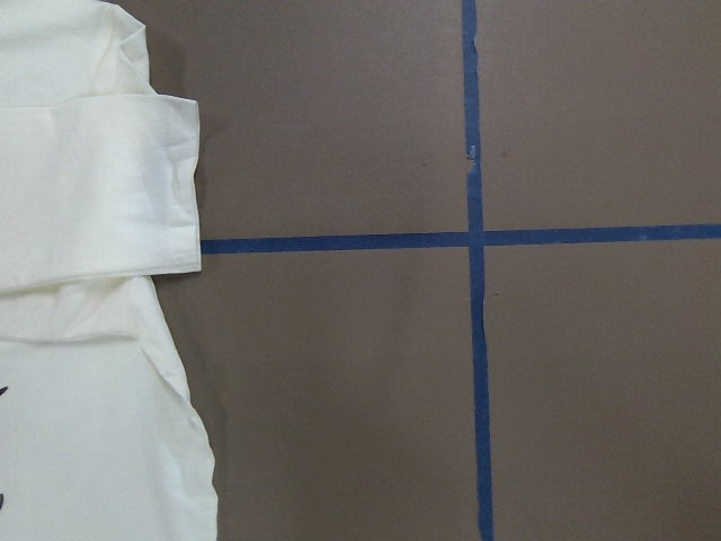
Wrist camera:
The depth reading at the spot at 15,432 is 349 millimeters.
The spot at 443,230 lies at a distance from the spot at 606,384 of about 150 millimeters.
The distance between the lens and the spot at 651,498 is 344 millimeters.
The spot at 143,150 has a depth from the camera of 356 millimeters.
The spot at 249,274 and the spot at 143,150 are 111 millimeters apart.
